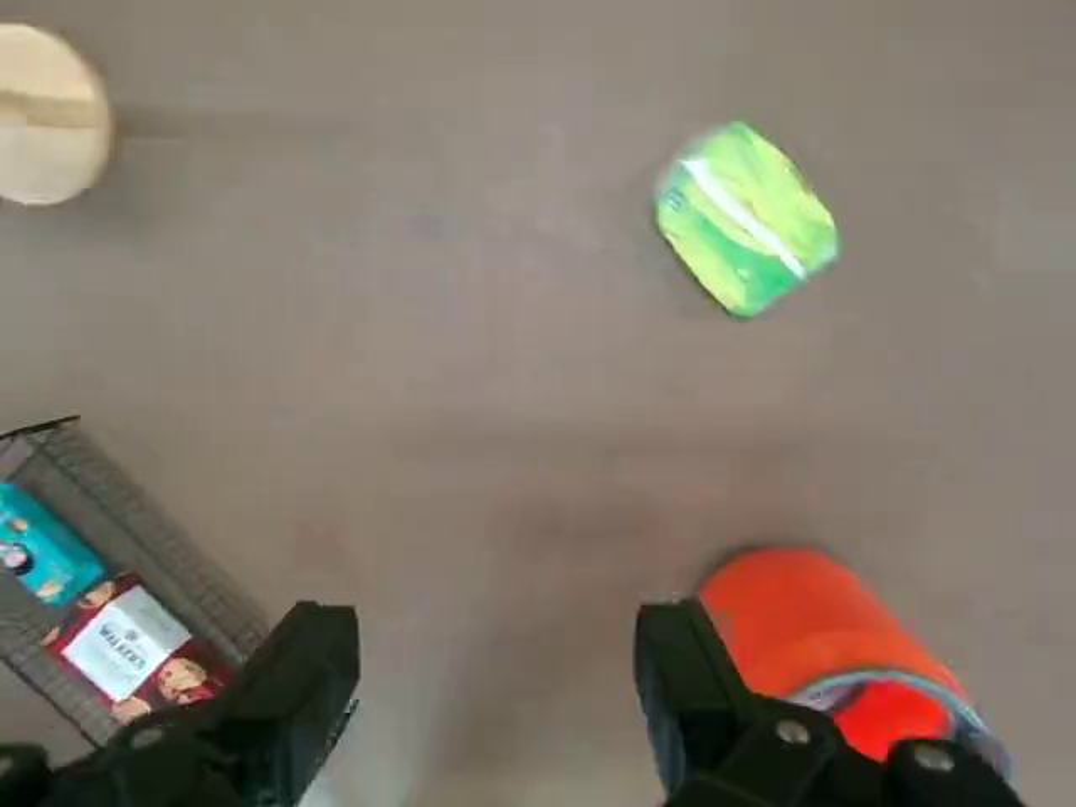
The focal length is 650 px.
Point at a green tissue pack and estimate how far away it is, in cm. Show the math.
Pixel: (743, 219)
Edge pixels: (687, 144), (794, 287)
Apparent size = √((794 - 687)² + (287 - 144)²) = 179 px
Actual size ≈ 14.2 cm
Depth = focal length · actual size / apparent size = 650 · 14.2 / 179 = 51.6 cm
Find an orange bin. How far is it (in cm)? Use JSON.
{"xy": [824, 648], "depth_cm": 43.8}
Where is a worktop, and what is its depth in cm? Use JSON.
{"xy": [421, 335], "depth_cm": 59.4}
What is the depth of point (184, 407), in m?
0.617
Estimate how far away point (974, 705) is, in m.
0.625
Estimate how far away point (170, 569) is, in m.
0.641
